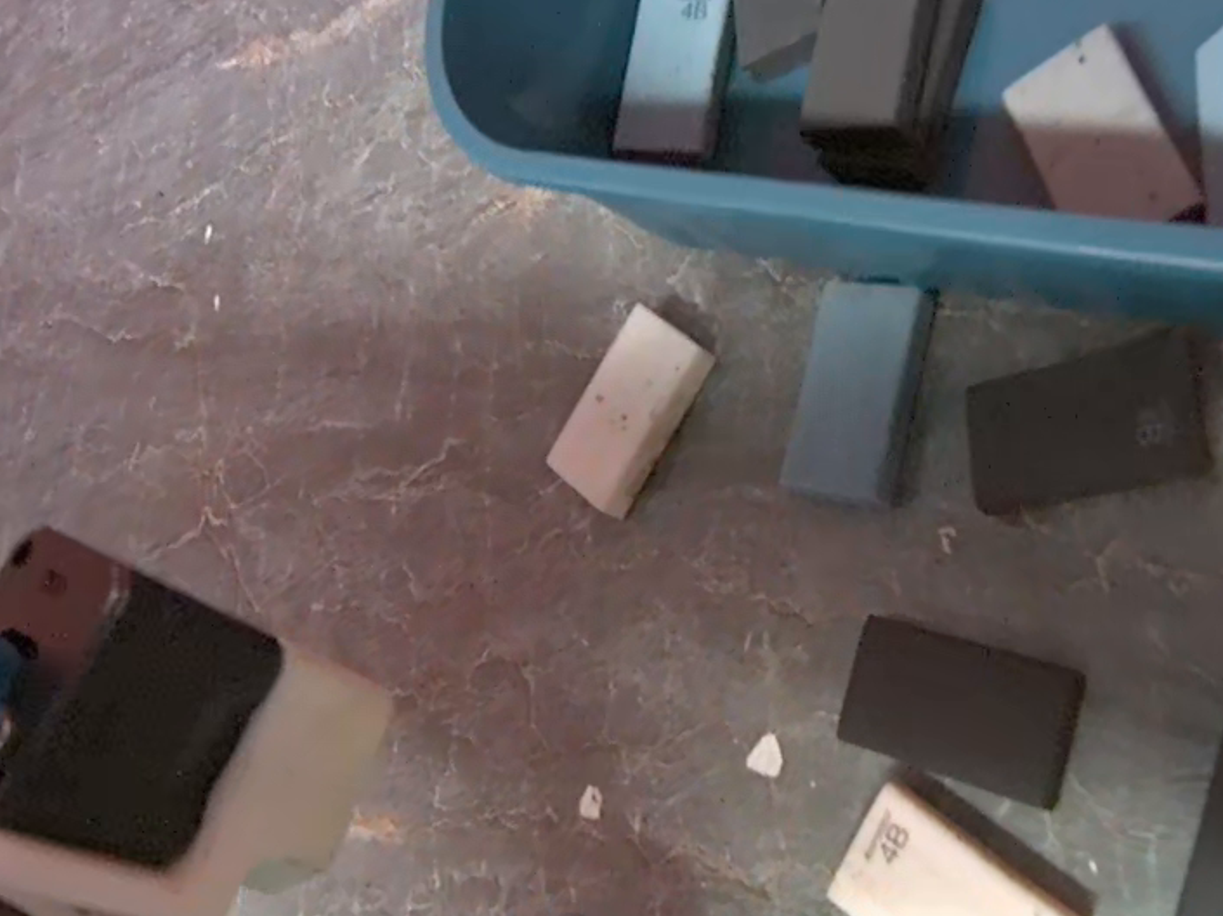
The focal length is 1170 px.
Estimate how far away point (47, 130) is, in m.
0.494
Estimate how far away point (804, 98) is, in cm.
28.6
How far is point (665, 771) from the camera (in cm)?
26.7
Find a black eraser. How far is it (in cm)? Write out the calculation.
Position in the image: (968, 712)
Endpoints: (850, 677), (1071, 743)
Apparent size = sqrt((1071 - 850)^2 + (743 - 677)^2) = 231 px
Real size: about 4.5 cm
Depth = focal length * real size / apparent size = 1170 * 4.5 / 231 = 22.8 cm
